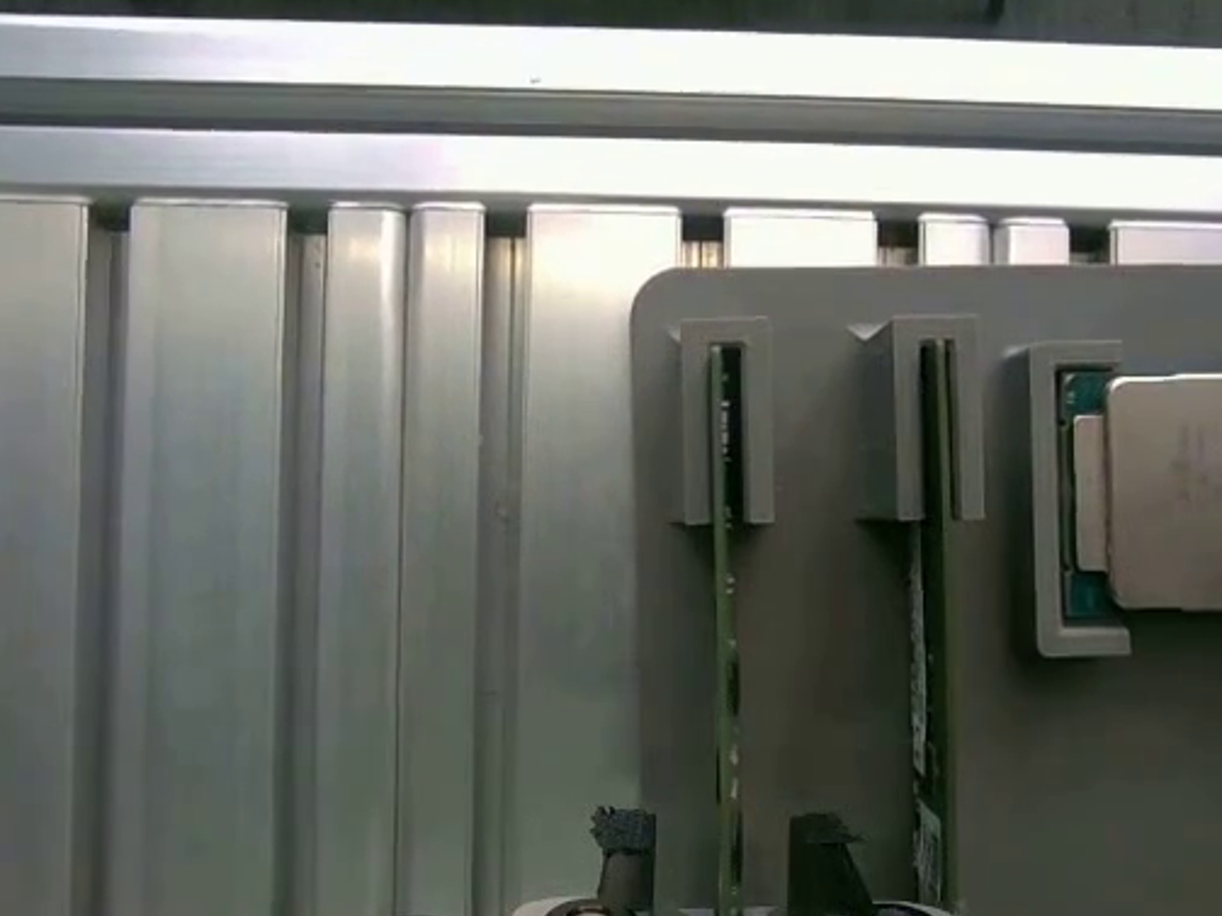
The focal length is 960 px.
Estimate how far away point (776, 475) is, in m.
0.185
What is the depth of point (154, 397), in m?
0.189
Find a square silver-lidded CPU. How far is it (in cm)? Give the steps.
Location: (1203, 450)
Edges: (1206, 374), (1212, 610)
Apparent size = sqrt((1212 - 1206)^2 + (610 - 374)^2) = 236 px
Actual size: about 4.3 cm
Distance from the camera = focal length * actual size / apparent size = 960 * 4.3 / 236 = 17.5 cm
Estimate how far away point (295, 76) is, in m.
0.191
